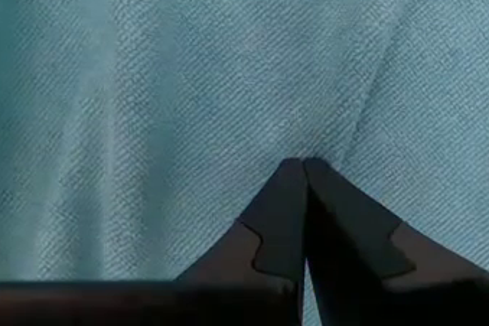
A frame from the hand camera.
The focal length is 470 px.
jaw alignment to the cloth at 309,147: 0.0 inches left and 0.3 inches up
